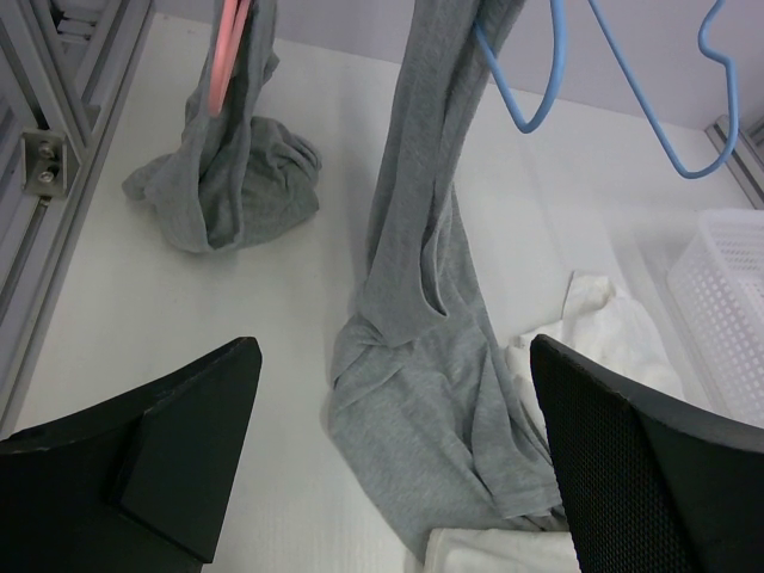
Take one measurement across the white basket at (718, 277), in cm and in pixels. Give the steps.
Physical span ~ 21.8 cm
Edge pixels: (716, 211), (716, 389)
Span in pixels = 389 - 211 = 178 px
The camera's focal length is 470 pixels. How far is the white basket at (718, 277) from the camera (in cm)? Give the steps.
Distance = focal length * physical span / span in pixels = 470 * 21.8 / 178 = 57.6 cm
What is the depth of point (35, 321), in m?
0.370
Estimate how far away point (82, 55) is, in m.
0.569
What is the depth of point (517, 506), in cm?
41.4
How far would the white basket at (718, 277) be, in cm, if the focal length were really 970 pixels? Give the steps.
Distance = focal length * physical span / span in pixels = 970 * 21.8 / 178 = 118.8 cm
